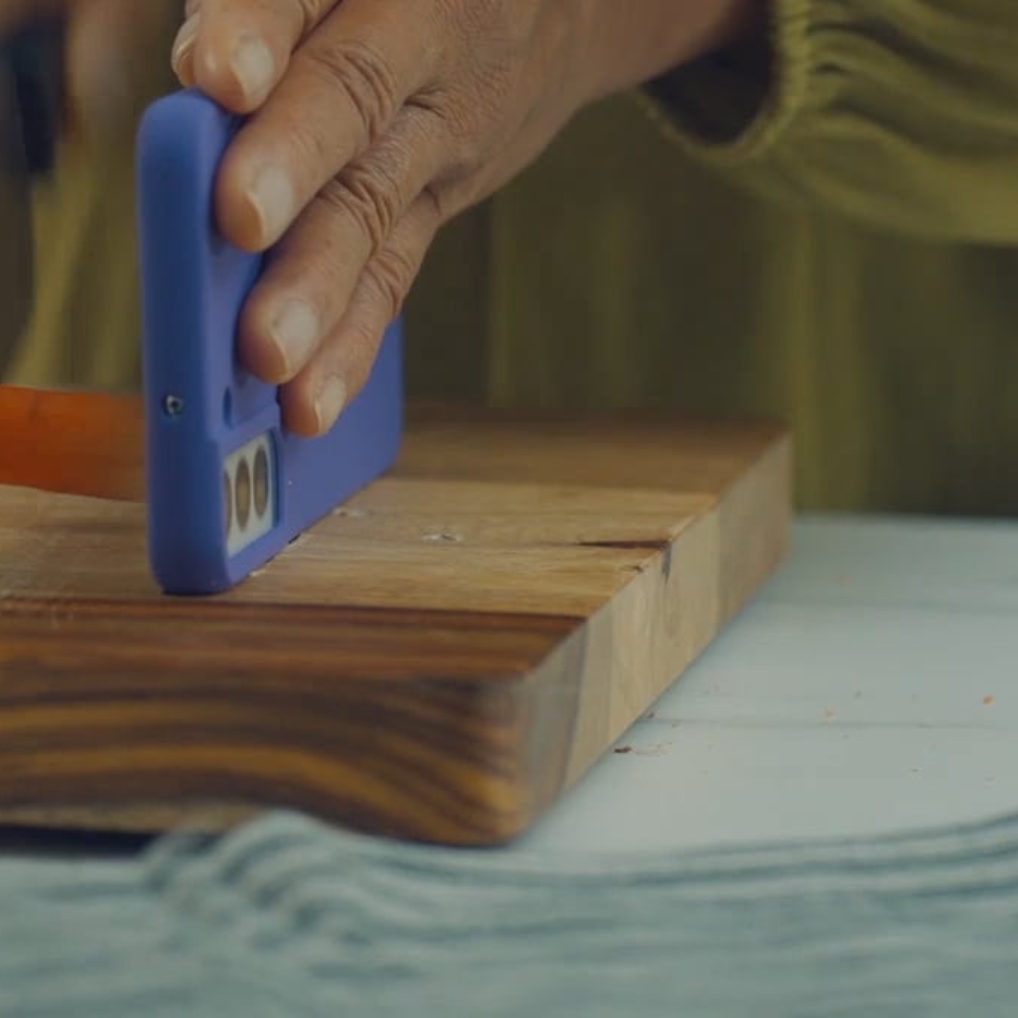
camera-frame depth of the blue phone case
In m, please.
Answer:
1.132
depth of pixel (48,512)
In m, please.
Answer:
1.258
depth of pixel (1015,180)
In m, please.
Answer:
1.357
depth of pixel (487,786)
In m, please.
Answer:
1.071
